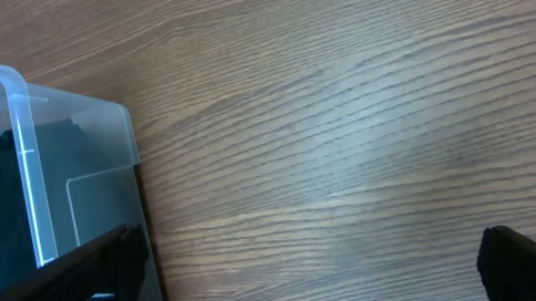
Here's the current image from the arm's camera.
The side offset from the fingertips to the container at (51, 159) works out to 20.7 centimetres to the left.
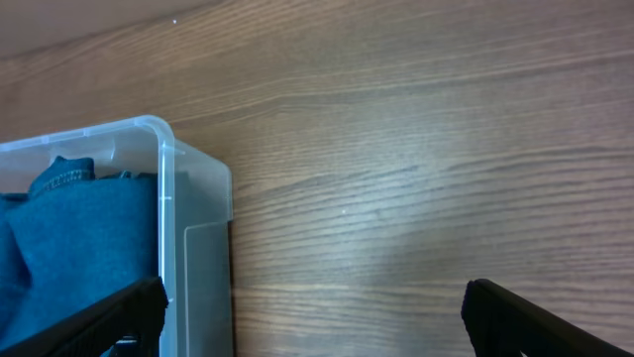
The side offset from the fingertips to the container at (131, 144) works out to 17.9 centimetres to the left.
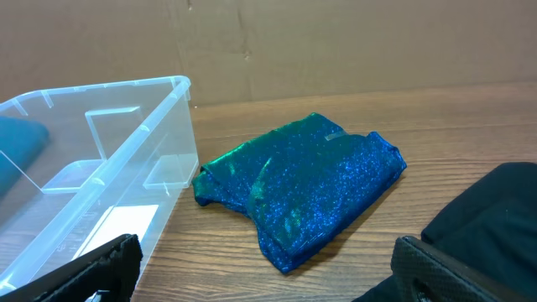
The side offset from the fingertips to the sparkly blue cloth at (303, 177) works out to 4.2 centimetres to the right.
